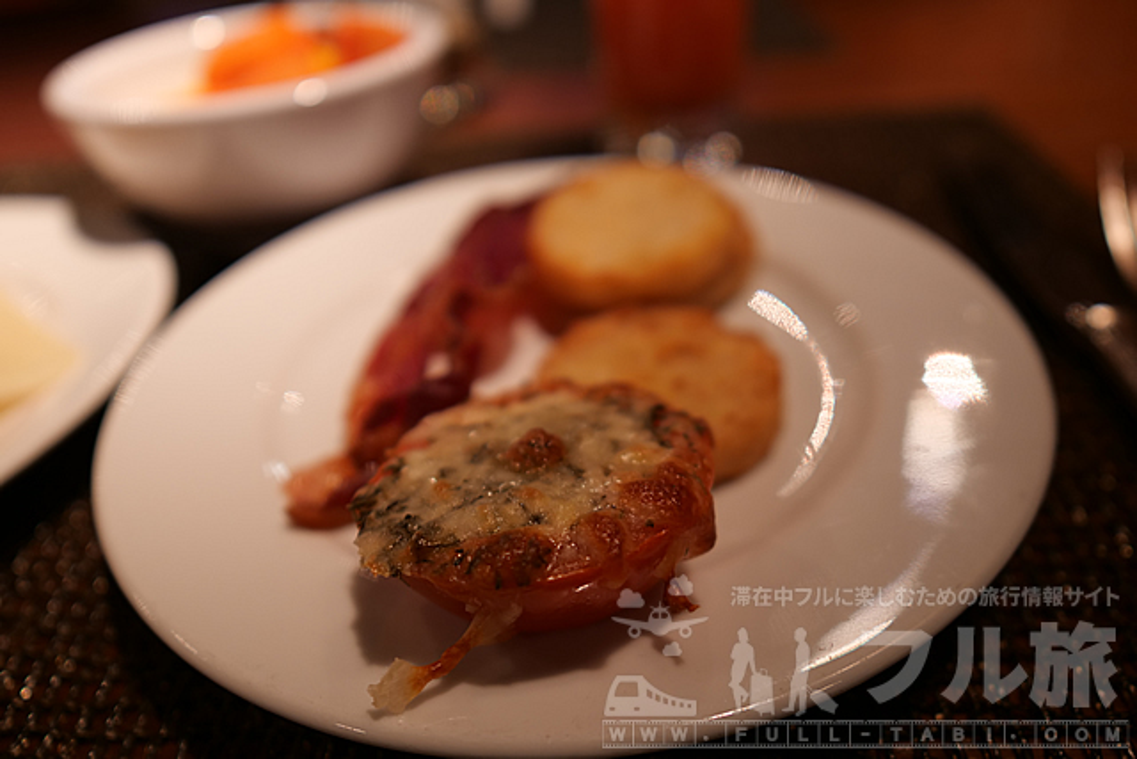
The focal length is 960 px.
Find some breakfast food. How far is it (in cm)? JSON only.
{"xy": [533, 511], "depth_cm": 17.6}
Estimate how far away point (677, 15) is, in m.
0.358
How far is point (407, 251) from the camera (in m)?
0.309
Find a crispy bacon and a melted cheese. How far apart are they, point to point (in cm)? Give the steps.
Crispy bacon: pixel (427, 358), depth ~ 25.7 cm
Melted cheese: pixel (489, 486), depth ~ 18.2 cm
Difference in the image plane ~ 3.5 cm
Depth difference = 25.7 - 18.2 = 7.5 cm
Distance = sqrt(difference in the image plane**2 + depth difference**2) = sqrt(3.5**2 + 7.5**2) = 8.3 cm
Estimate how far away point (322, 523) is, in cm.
20.9
